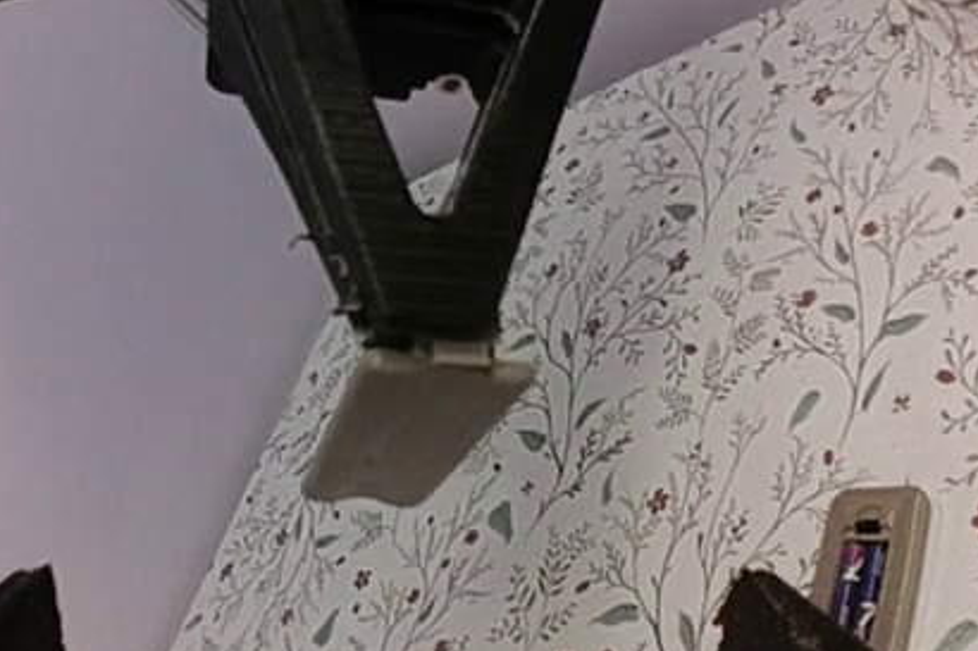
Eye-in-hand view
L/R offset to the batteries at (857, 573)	Right by 0.19 metres.
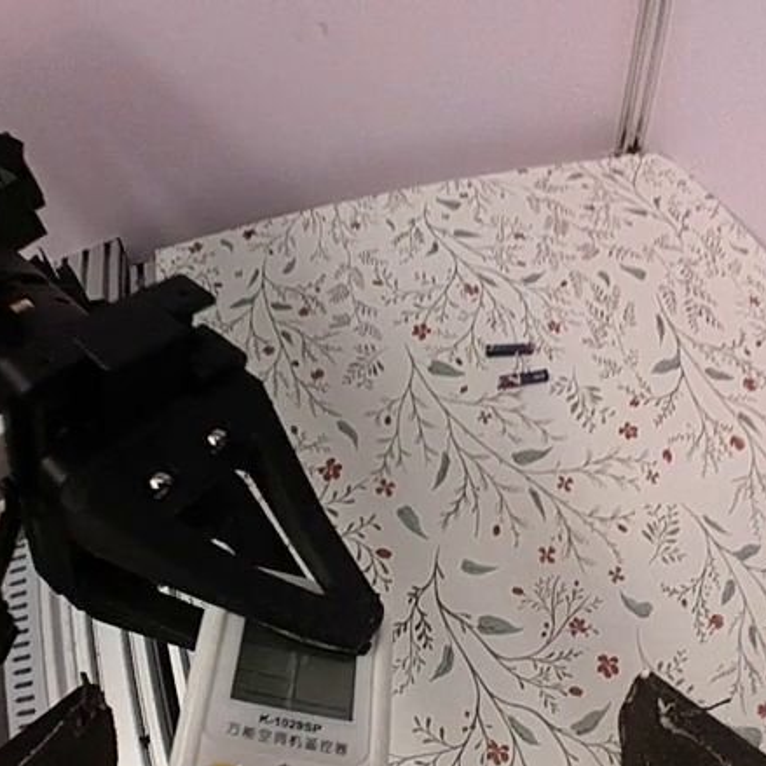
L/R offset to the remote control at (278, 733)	Left by 0.02 metres.
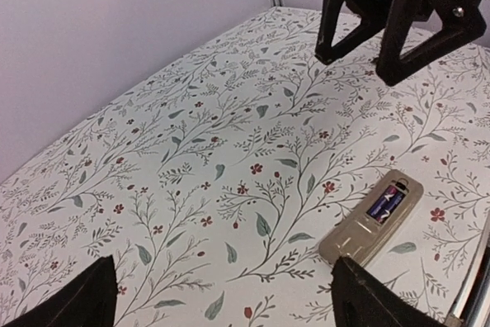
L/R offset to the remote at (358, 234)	Right by 0.12 metres.
